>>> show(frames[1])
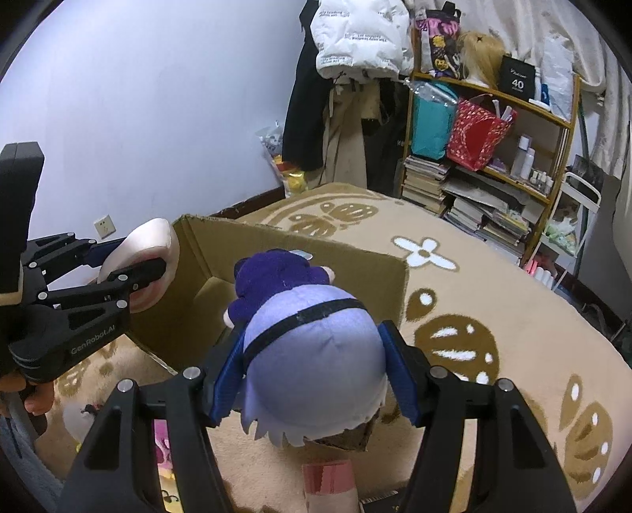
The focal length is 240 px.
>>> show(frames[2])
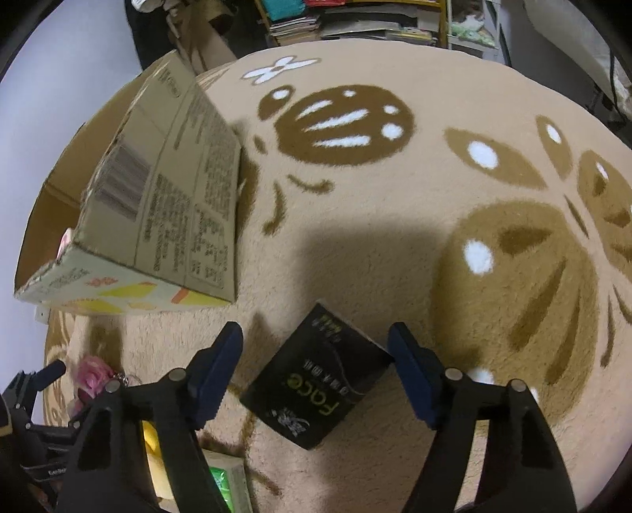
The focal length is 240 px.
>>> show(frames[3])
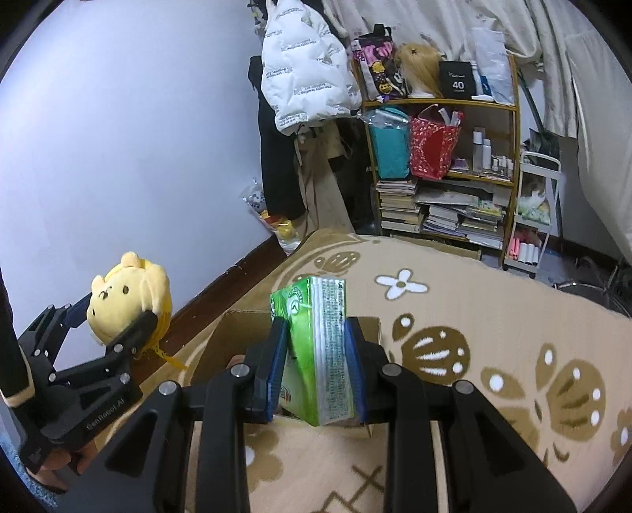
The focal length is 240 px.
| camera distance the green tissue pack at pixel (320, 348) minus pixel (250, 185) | -116.0 cm |
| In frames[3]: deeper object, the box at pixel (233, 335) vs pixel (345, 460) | The box at pixel (233, 335) |
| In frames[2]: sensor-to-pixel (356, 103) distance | 18.3 cm |
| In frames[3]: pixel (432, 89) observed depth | 74.3 cm |
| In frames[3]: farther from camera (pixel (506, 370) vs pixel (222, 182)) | Pixel (222, 182) |
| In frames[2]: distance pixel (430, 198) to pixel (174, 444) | 17.2 cm |
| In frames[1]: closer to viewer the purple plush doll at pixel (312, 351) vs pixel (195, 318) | The purple plush doll at pixel (312, 351) |
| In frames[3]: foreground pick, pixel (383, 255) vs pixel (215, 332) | Pixel (215, 332) |
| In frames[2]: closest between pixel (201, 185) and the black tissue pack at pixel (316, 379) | The black tissue pack at pixel (316, 379) |
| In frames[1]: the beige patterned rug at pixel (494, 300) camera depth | 28.2 cm |
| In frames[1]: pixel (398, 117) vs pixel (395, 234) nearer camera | Pixel (395, 234) |
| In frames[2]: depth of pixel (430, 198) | 14.0 cm |
